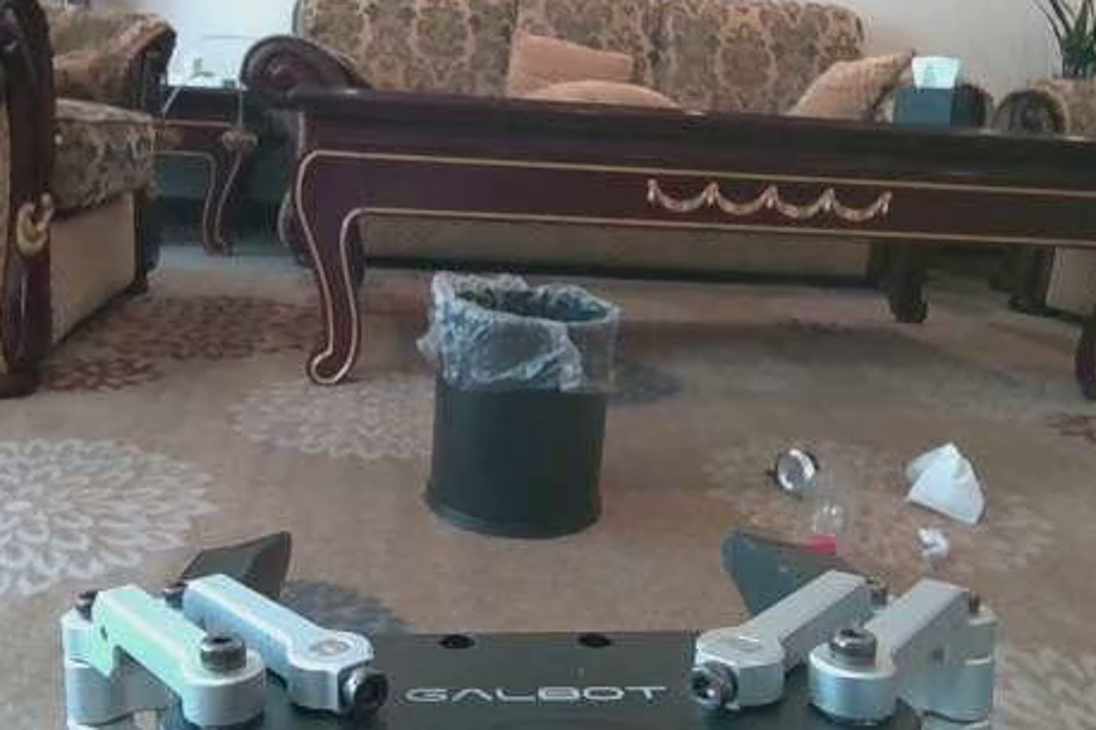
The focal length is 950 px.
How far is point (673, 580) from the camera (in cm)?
104.6
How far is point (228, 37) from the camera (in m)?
3.58
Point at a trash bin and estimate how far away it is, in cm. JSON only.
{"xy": [518, 353], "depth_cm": 107.6}
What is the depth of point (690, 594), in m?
1.02
